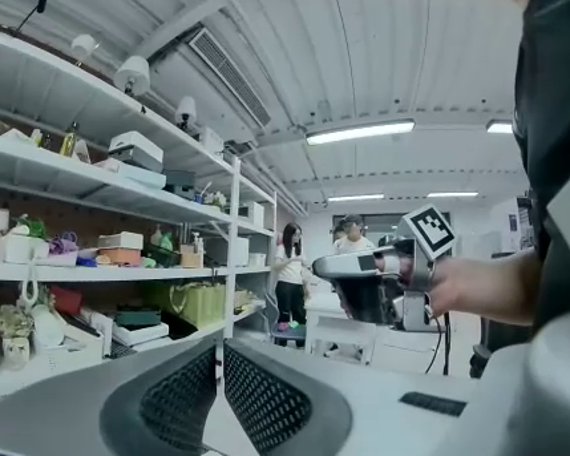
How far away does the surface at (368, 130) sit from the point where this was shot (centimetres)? 211.3 cm.
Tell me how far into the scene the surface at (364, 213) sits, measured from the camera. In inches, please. 227.6 in.
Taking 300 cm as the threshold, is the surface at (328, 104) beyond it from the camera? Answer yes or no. No.
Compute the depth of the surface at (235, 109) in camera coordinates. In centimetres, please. 179.4 cm.
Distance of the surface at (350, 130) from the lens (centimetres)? 212.0 cm.
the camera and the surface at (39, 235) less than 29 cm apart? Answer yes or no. No.
